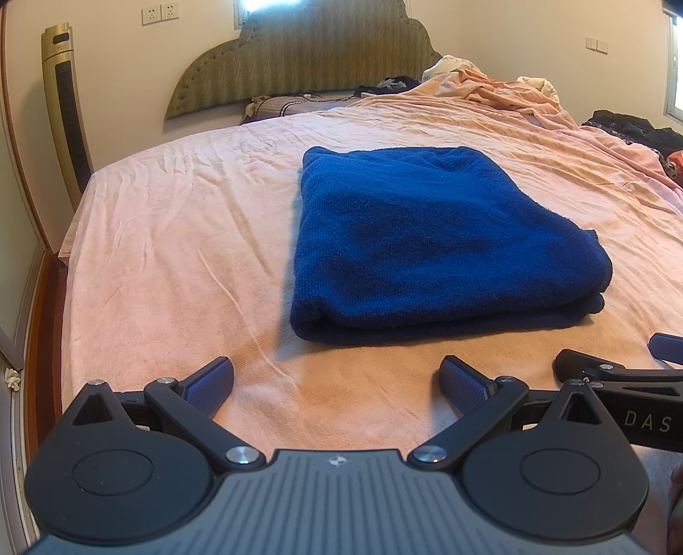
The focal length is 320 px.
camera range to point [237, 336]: 16 cm
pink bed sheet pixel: [171, 265]
